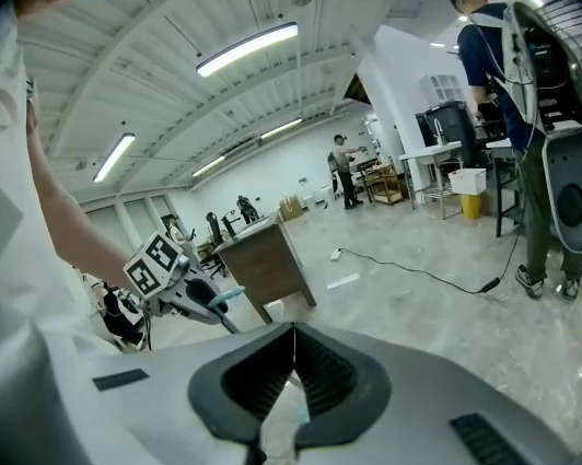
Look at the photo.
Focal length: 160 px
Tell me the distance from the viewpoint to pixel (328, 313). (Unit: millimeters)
~1110 millimeters
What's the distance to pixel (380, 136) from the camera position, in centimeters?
~440.9 centimeters
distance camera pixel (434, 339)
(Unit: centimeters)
~57.1 centimeters
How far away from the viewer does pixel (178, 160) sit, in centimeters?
~346.1 centimeters
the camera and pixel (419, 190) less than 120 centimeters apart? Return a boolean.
False
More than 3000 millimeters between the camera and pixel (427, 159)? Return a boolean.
False
